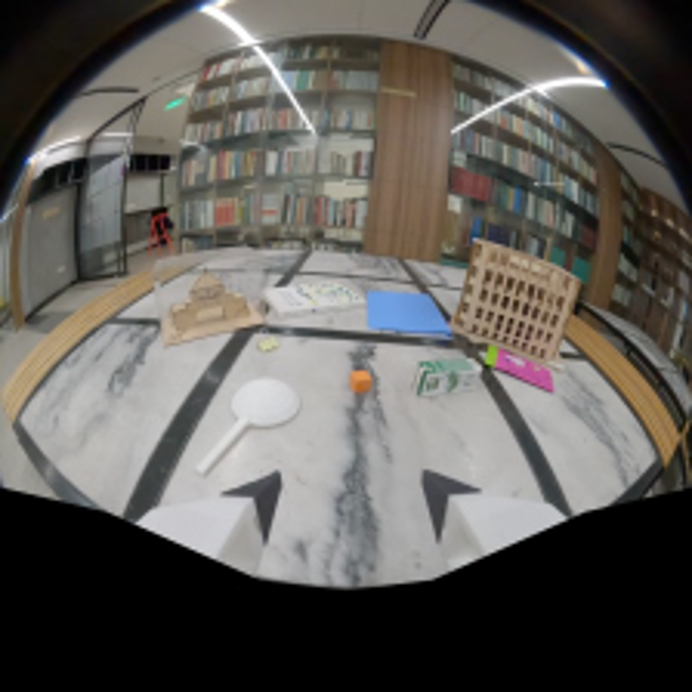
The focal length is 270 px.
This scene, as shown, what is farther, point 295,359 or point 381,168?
point 381,168

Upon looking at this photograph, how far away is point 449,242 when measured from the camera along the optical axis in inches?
87.23

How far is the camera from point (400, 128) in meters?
1.714

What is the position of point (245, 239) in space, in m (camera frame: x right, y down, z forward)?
(-0.992, -1.072, 2.386)

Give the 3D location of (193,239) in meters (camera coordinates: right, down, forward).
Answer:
(-1.543, -1.096, 2.246)

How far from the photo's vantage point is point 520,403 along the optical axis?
1.521ft

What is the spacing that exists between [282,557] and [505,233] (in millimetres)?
2829

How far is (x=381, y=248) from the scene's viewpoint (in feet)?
7.344

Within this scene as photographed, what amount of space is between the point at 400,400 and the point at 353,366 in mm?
127

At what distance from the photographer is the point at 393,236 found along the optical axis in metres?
2.181

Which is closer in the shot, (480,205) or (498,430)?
(498,430)

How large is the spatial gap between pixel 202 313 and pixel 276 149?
221.2cm

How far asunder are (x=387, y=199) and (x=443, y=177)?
1.841 feet

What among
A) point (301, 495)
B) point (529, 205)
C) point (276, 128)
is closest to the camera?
point (301, 495)

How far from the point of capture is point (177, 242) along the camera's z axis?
7.418ft

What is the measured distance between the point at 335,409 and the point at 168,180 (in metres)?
7.048

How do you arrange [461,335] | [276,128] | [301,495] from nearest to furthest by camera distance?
[301,495], [461,335], [276,128]

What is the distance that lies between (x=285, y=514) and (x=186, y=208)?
2.866m

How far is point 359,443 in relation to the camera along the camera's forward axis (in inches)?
14.41

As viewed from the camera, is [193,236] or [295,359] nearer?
[295,359]

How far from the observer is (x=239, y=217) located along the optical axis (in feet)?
7.070

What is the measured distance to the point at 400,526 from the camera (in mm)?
252

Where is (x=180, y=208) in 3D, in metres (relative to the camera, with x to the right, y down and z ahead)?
(-1.682, -1.420, 2.080)
